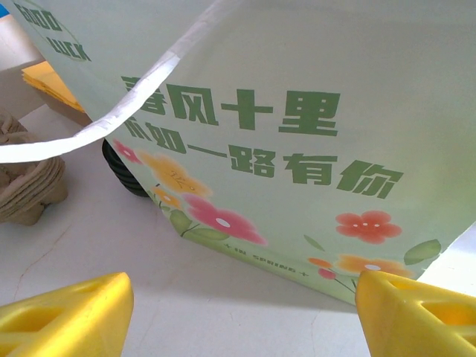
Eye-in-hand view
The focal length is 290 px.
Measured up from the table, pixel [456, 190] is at 189 millimetres.
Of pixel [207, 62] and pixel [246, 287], pixel [207, 62] is higher.
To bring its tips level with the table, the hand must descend 187 millimetres.
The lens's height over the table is 281 millimetres.
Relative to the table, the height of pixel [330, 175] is 182 millimetres.
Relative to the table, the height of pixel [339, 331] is 0 millimetres.
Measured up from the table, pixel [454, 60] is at 236 millimetres.
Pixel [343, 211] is 157 millimetres above the table.
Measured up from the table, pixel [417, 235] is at 152 millimetres.
